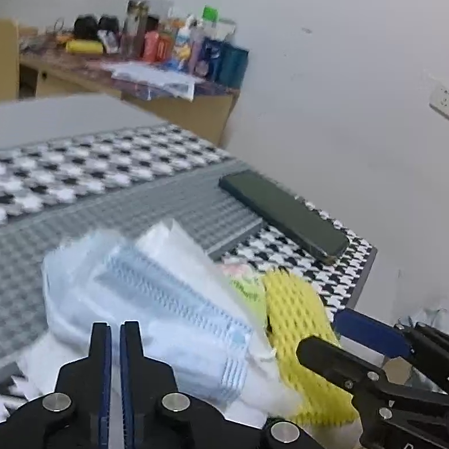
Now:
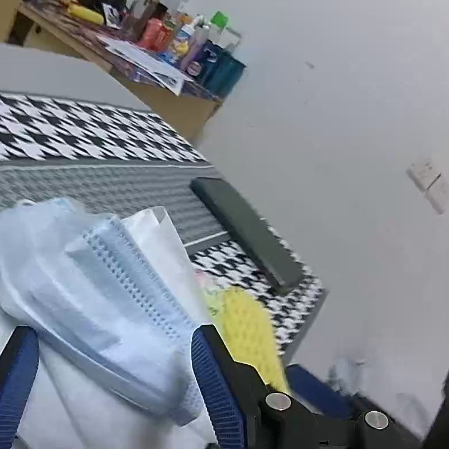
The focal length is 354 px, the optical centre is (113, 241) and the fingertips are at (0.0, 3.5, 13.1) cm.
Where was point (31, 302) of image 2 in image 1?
[75, 324]
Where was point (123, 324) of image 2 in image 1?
[155, 326]
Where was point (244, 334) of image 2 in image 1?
[289, 310]
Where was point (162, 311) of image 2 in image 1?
[189, 306]
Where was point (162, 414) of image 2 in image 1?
[209, 395]
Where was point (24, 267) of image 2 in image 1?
[64, 297]
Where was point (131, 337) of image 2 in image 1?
[165, 334]
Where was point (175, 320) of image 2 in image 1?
[204, 311]
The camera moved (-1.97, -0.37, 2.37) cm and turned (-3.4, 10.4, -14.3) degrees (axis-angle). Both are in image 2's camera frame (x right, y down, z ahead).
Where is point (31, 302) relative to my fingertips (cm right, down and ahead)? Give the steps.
In image 1: (75, 324)
Lens distortion: small
Corrected for the turn = (75, 324) rotated by (3.4, -10.4, 14.3) degrees = (-8, 285)
Disparity in x = -8 - 31 = -39 px
Pixels from centre = -8 - 113 = -121 px
Depth = (focal length * move right - pixels from centre * move ahead) / disparity = (354 * (-1.97) - (-121) * 2.37) / (-39) = (-697.38 - (-286.77)) / (-39) = -410.61 / (-39) = 10.5 cm
Right of the camera = (x - centre x) * depth / focal length = (31 - 113) * 10.5 / 354 = -2.4 cm
Down from the camera = (y - centre y) * depth / focal length = (302 - 241) * 10.5 / 354 = 1.8 cm
From the fingertips = (right, down, depth) - fingertips = (-2.4, 1.8, 10.5) - (0.0, 3.5, 13.1) = (-2.4, -1.7, -2.6) cm
Would the fingertips close on that exact spot? no
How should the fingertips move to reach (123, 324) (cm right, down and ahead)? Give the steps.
In image 1: (155, 326)
Lens distortion: small
Corrected for the turn = (155, 326) rotated by (3.4, -10.4, 14.3) degrees = (72, 304)
Disparity in x = 72 - 123 = -51 px
Pixels from centre = 72 - 113 = -41 px
Depth = (focal length * move right - pixels from centre * move ahead) / disparity = (354 * (-1.97) - (-41) * 2.37) / (-51) = (-697.38 - (-97.17)) / (-51) = -600.21 / (-51) = 11.8 cm
Right of the camera = (x - centre x) * depth / focal length = (123 - 113) * 11.8 / 354 = 0.3 cm
Down from the camera = (y - centre y) * depth / focal length = (324 - 241) * 11.8 / 354 = 2.8 cm
From the fingertips = (right, down, depth) - fingertips = (0.3, 2.8, 11.8) - (0.0, 3.5, 13.1) = (0.3, -0.7, -1.3) cm
Would the fingertips close on that exact spot? yes
